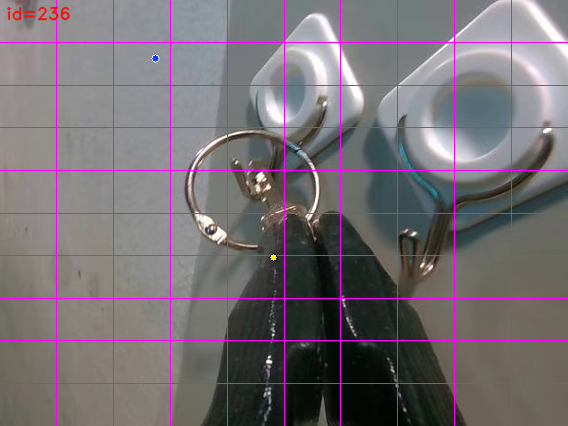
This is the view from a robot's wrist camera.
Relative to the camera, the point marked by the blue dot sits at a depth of 0.216 m.
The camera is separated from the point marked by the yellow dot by 0.074 m.
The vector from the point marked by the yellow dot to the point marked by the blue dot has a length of 0.188 m.
